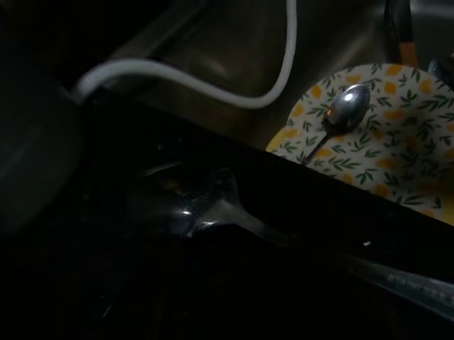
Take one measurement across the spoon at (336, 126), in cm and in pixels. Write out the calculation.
Real size ≈ 3.0 cm
Endpoints: (324, 119), (347, 133)
Size in the image = √((347 − 324)² + (133 − 119)²) = 27 px
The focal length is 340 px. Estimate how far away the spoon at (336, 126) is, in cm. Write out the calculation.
Depth = focal length × real size ÷ size in the image = 340 × 3.0 ÷ 27 = 37.8 cm
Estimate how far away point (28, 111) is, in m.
0.148
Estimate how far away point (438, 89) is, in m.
0.354
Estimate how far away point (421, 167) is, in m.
0.326
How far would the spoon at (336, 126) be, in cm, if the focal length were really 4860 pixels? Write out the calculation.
Depth = focal length × real size ÷ size in the image = 4860 × 3.0 ÷ 27 = 540.0 cm
